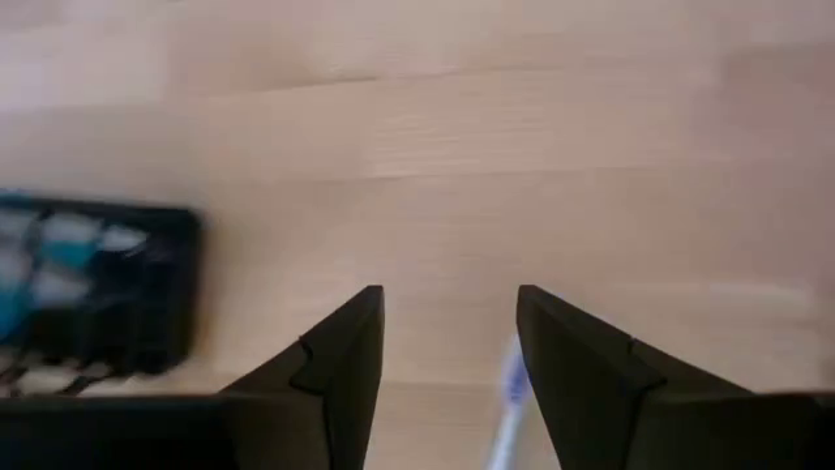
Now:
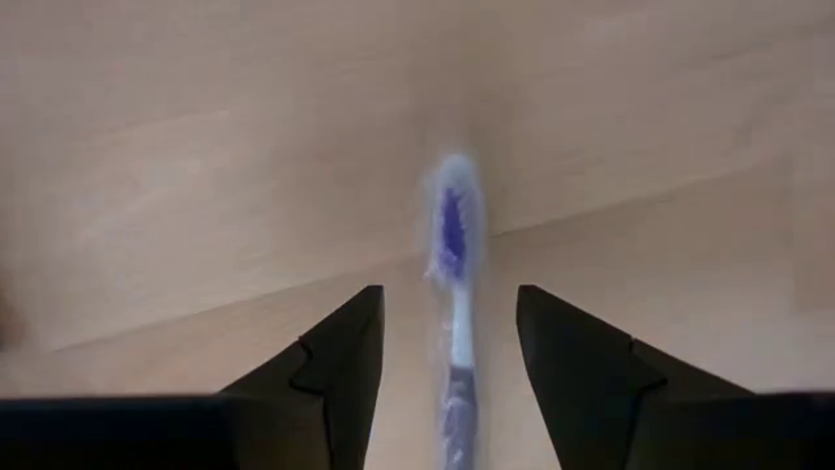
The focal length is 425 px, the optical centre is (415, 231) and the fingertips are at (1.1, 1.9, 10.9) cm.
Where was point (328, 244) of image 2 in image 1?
[442, 359]
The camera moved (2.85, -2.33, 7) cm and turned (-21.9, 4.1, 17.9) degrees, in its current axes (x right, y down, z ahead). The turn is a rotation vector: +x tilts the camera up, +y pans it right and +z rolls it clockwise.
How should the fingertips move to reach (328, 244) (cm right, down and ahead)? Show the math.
Match in image 1: (442, 359)
Lens distortion: small
With the camera's turn undone = (442, 359) rotated by (21.9, -4.1, -17.9) degrees = (423, 186)
Disparity in x = 423 - 328 = 95 px
Pixels from centre = 423 - 415 = 8 px
Depth = (focal length * move right - pixels from centre * move ahead) / disparity = (425 * 2.85 - 8 * 7) / 95 = (1211.25 - 56) / 95 = 1155.25 / 95 = 12.2 cm
Right of the camera = (x - centre x) * depth / focal length = (328 - 415) * 12.2 / 425 = -2.5 cm
Down from the camera = (y - centre y) * depth / focal length = (244 - 231) * 12.2 / 425 = 0.4 cm
From the fingertips = (right, down, depth) - fingertips = (-2.5, 0.4, 12.2) - (1.1, 1.9, 10.9) = (-3.6, -1.5, 1.3) cm
Between the fingers? no
